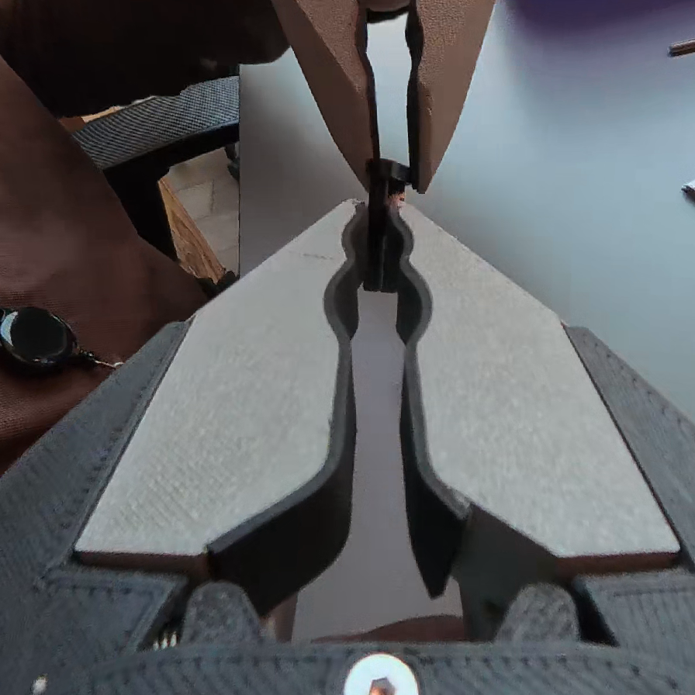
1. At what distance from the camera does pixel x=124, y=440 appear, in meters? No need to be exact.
Roughly 0.08 m from the viewpoint.
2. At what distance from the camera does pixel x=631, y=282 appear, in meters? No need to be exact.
Roughly 0.21 m from the viewpoint.
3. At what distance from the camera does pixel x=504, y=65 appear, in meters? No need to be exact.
Roughly 0.31 m from the viewpoint.
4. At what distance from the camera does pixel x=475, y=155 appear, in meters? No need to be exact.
Roughly 0.28 m from the viewpoint.
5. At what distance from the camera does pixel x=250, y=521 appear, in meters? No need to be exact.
Roughly 0.07 m from the viewpoint.
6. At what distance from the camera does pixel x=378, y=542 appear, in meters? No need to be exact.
Roughly 0.19 m from the viewpoint.
